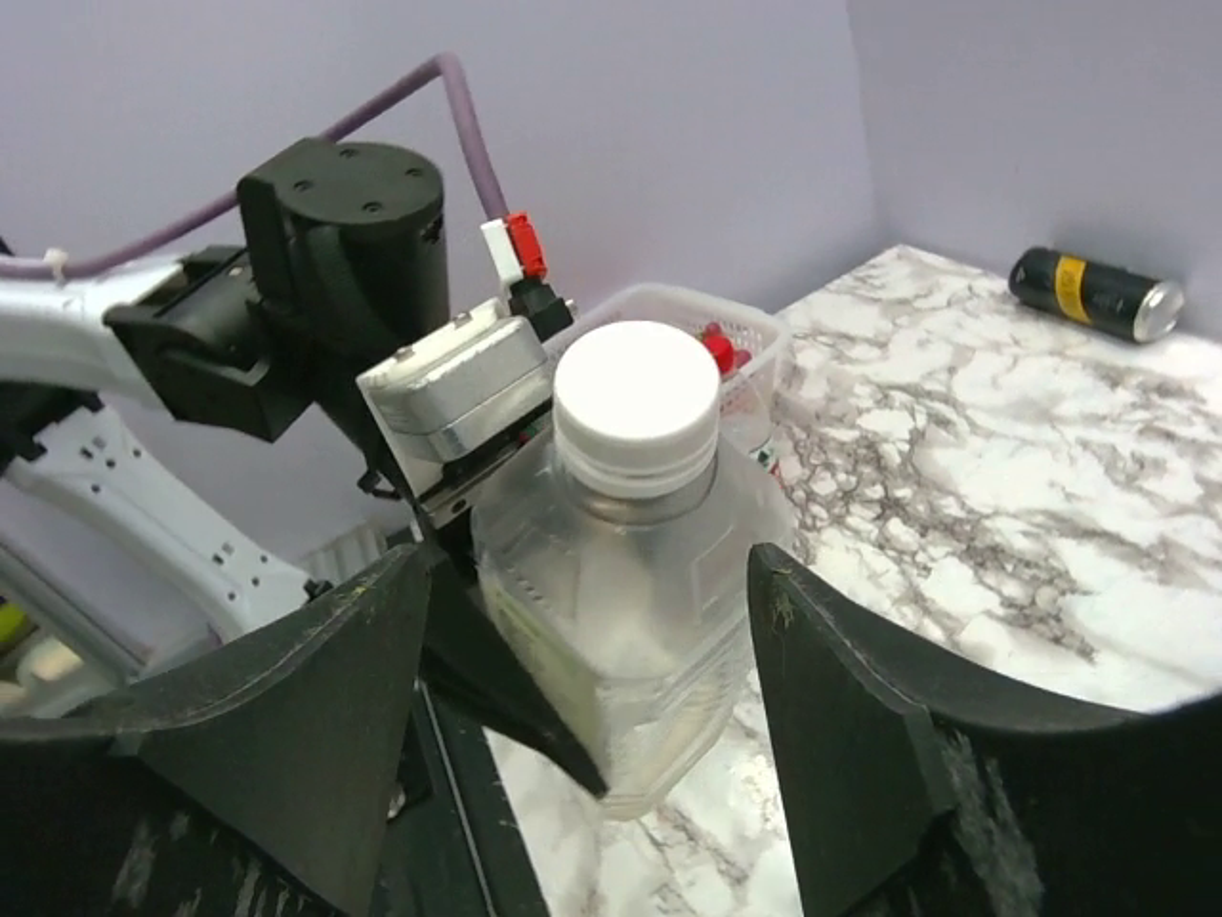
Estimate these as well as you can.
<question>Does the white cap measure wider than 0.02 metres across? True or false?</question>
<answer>True</answer>
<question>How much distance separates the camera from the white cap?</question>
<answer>0.170 metres</answer>
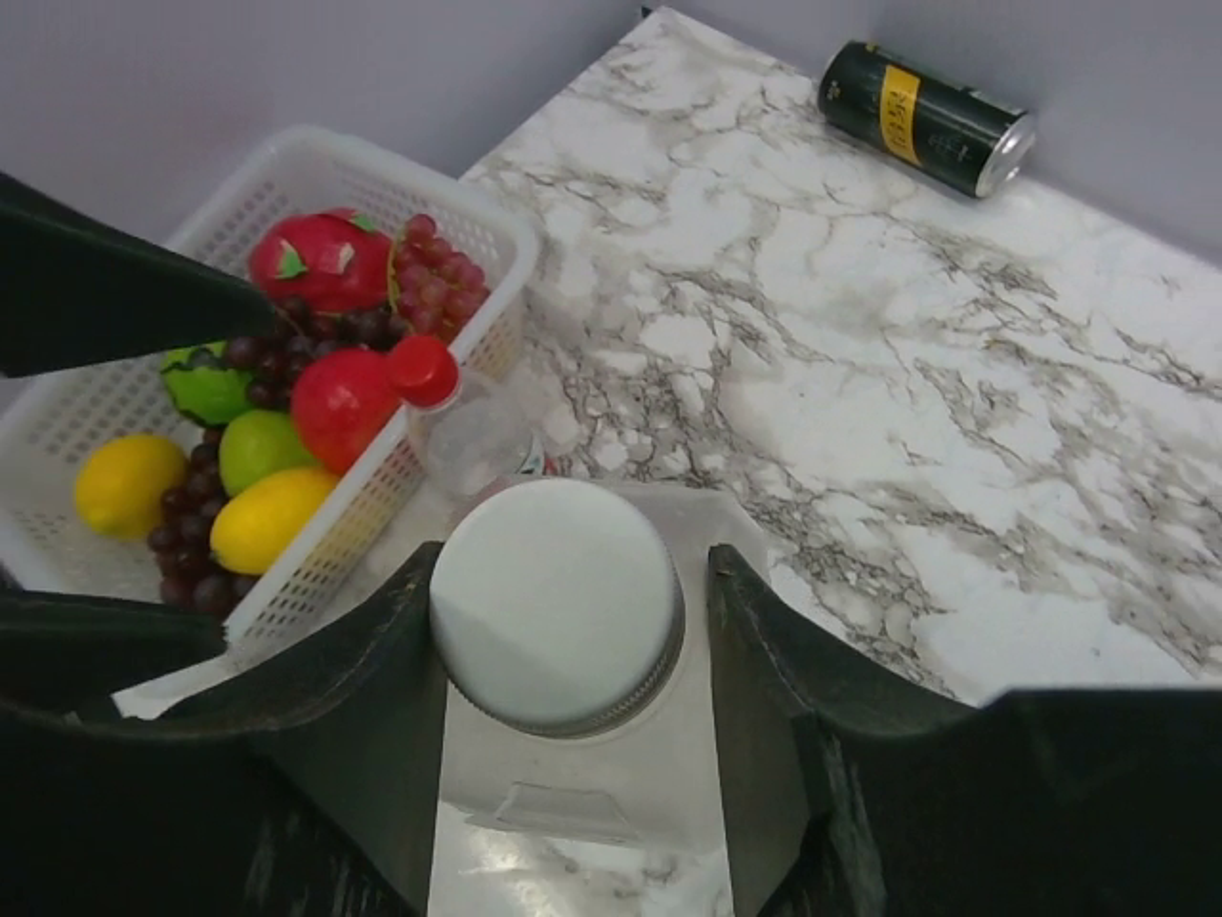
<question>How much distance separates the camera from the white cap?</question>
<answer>0.114 metres</answer>
